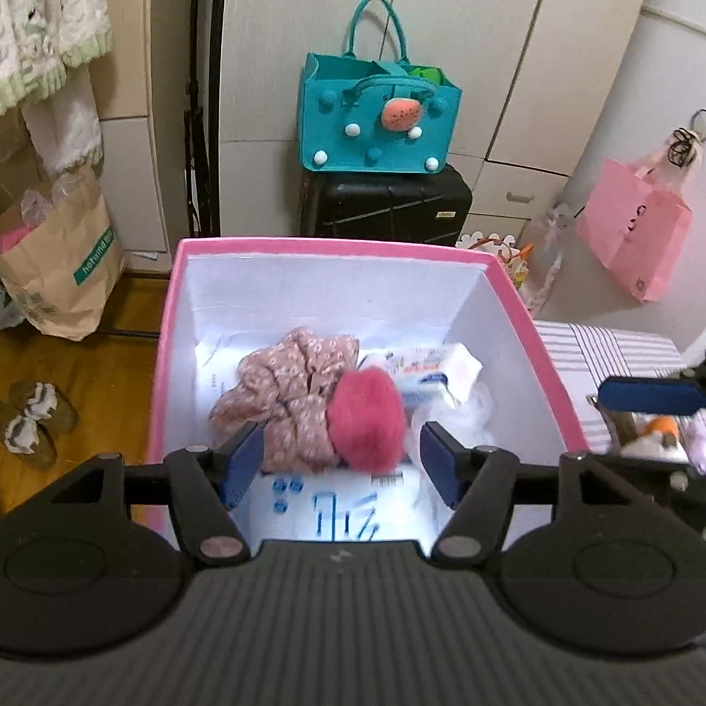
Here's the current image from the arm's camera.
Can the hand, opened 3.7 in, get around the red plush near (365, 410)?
Yes
